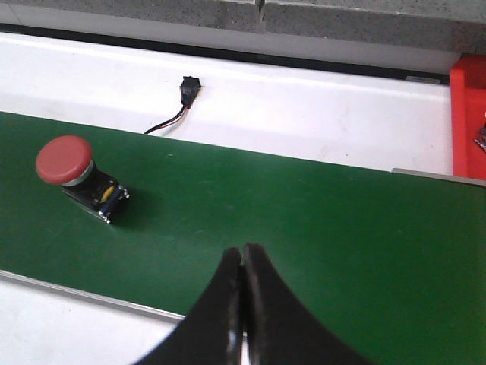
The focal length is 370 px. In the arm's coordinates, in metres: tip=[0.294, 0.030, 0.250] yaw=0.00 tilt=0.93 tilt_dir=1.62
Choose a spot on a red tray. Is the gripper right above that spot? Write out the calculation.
Red tray: pixel (468, 72)
Where the gripper would land: (267, 352)
Error right in the picture ≈ 0.230 m
Error up in the picture ≈ 0.275 m
Picture right, in the arm's axes = (cos(yaw), sin(yaw)) = (cos(0.00), sin(0.00)) = (1.000, 0.000)
Picture up, in the arm's axes = (-sin(yaw), cos(yaw)) = (0.000, 1.000)
Move = error right × picture right + error up × picture up = 0.230 × (1.000, 0.000) + 0.275 × (0.000, 1.000) = (0.230, 0.275) m
New position = tip + move = (0.294, 0.030) + (0.230, 0.275) = (0.524, 0.305) m
Distance to move = √(0.230² + 0.275²) = 0.359 m
Lined up (within 0.02 m)? 0.359 ≥ 0.02, so no
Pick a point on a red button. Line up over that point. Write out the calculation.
Red button: pixel (63, 160)
Where the gripper would land: (267, 352)
Error right in the picture ≈ -0.125 m
Error up in the picture ≈ 0.105 m
Picture right, in the arm's axes = (cos(yaw), sin(yaw)) = (cos(0.00), sin(0.00)) = (1.000, 0.000)
Picture up, in the arm's axes = (-sin(yaw), cos(yaw)) = (0.000, 1.000)
Move = error right × picture right + error up × picture up = -0.125 × (1.000, 0.000) + 0.105 × (0.000, 1.000) = (-0.125, 0.105) m
New position = tip + move = (0.294, 0.030) + (-0.125, 0.105) = (0.169, 0.135) m
Distance to move = √((-0.125)² + 0.105²) = 0.163 m
Lined up to begin with (within 0.02 m)? 0.163 ≥ 0.02, so no
